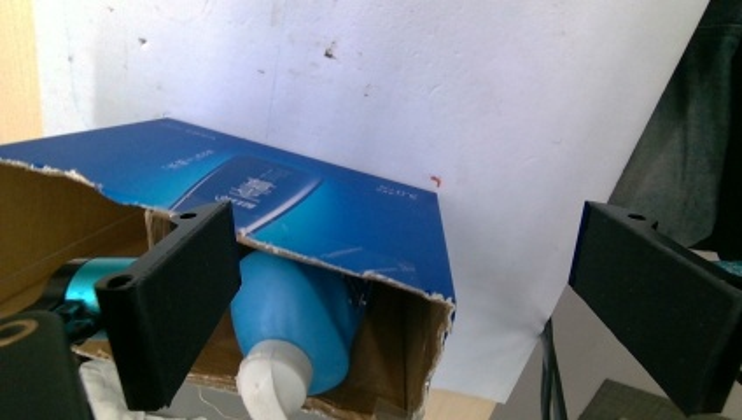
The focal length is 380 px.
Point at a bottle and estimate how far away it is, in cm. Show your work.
Position in the image: (298, 301)
Opposite edges: (235, 329), (349, 359)
Span in the image = √((349 - 235)² + (359 - 329)²) = 118 px
True span ≈ 5.9 cm
Distance = focal length · true span / span in the image = 380 · 5.9 / 118 = 19.0 cm
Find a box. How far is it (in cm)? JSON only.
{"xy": [336, 217], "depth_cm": 22.7}
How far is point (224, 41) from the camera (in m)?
0.30
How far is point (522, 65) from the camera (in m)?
0.29
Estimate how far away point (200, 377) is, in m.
0.21
